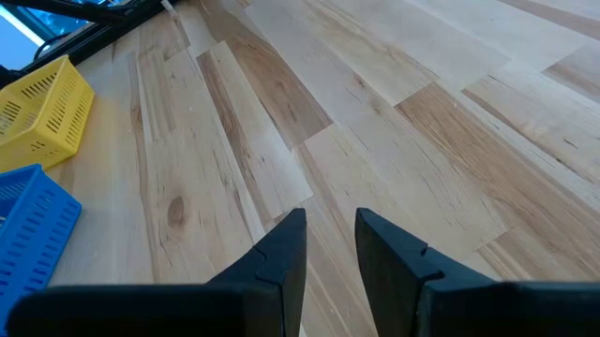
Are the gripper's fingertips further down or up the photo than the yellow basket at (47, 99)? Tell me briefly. In the photo, the gripper's fingertips appear further down.
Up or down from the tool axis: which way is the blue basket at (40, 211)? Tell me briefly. It's down in the gripper's frame.
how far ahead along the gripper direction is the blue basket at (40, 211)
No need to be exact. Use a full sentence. Only counting the approach direction, the blue basket at (40, 211) is forward of the fingertip plane by 5 in.
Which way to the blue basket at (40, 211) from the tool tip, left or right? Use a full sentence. For alignment with the blue basket at (40, 211), the direction of travel is left.
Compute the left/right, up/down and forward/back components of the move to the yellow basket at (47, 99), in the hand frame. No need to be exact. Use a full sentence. The fingertips will meet the yellow basket at (47, 99) after a gripper-frame move of 12 in left, 0 in up and 10 in forward.
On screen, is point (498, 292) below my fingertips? Yes.
